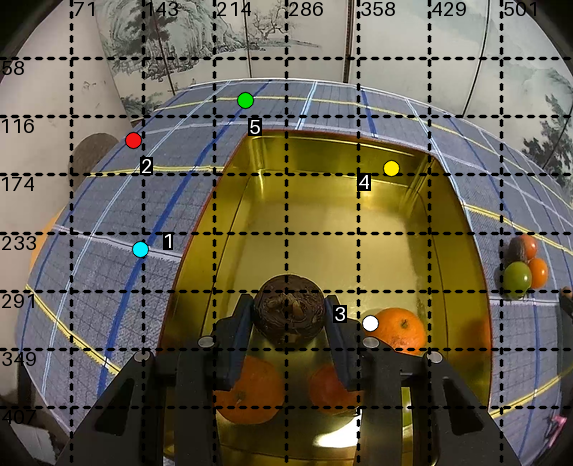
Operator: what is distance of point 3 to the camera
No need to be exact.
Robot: approximately 12 centimetres
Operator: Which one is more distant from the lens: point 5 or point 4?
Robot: point 5
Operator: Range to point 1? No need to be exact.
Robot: approximately 17 centimetres
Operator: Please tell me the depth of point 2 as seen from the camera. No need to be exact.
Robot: approximately 29 centimetres
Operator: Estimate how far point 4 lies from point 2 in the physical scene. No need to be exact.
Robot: approximately 41 centimetres
